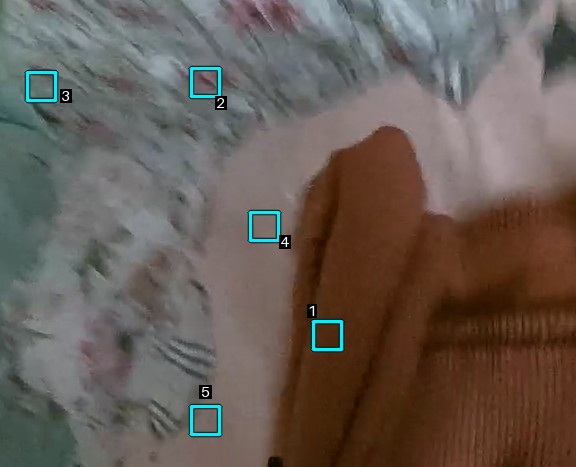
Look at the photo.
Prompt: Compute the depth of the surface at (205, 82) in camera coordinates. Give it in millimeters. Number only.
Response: 486

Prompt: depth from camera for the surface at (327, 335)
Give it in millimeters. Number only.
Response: 101

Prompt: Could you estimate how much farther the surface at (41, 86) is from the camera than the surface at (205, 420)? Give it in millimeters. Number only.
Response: 174

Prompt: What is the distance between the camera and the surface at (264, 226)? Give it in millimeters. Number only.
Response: 409

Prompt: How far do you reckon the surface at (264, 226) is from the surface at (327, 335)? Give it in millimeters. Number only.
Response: 310

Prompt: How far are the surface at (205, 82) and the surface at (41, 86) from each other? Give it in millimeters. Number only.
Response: 273

